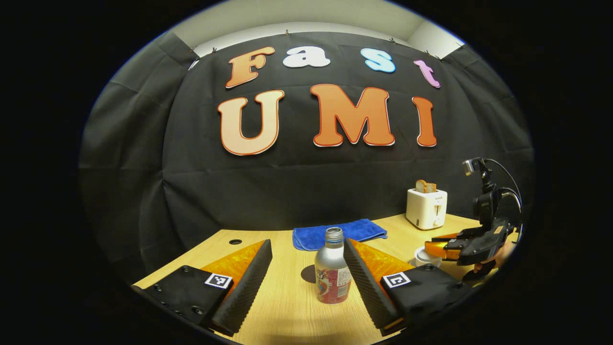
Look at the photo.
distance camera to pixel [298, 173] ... 47 centimeters
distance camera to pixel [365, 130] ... 47 centimeters
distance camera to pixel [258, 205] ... 48 centimeters
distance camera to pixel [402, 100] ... 48 centimeters
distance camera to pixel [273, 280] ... 25 centimeters
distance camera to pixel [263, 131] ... 45 centimeters
